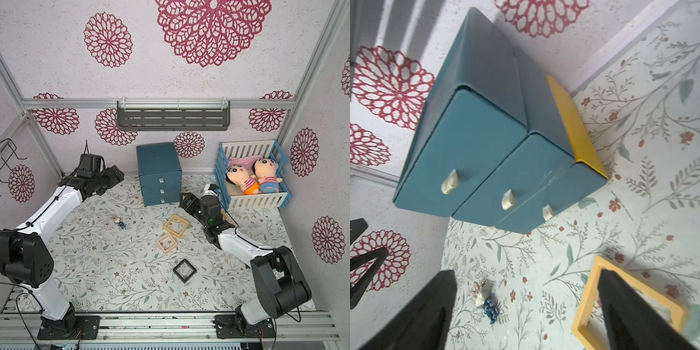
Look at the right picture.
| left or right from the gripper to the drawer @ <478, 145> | left |
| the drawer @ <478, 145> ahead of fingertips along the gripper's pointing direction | 12 cm |
